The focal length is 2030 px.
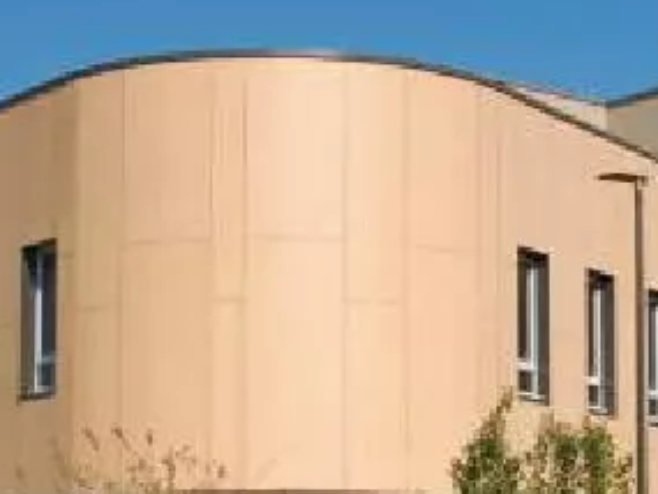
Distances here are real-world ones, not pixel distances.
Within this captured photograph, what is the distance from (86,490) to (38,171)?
5187 millimetres

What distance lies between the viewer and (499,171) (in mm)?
30920

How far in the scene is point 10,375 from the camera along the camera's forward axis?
31347 mm

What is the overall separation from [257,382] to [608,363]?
298 inches

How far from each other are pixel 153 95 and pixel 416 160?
12.5ft

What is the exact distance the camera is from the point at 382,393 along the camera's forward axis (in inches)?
1137

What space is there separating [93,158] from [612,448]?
14178mm

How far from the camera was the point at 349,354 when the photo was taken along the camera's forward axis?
94.2ft

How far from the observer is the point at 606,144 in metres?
34.0

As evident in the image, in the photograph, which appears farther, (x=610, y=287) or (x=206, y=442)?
(x=610, y=287)

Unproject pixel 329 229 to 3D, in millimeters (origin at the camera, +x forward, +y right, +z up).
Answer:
(28797, 7, 240)

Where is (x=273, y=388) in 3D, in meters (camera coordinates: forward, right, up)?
(28.51, -0.77, -1.97)

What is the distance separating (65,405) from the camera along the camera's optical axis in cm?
2970

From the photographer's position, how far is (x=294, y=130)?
2886cm

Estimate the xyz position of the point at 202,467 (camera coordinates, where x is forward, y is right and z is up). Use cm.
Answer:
(2819, -173, -302)

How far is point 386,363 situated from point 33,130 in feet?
21.7

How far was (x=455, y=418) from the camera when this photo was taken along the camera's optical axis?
29.6 meters

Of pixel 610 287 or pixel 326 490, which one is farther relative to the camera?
pixel 610 287

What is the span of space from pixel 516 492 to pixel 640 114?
23.0m

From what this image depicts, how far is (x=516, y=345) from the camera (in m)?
31.1
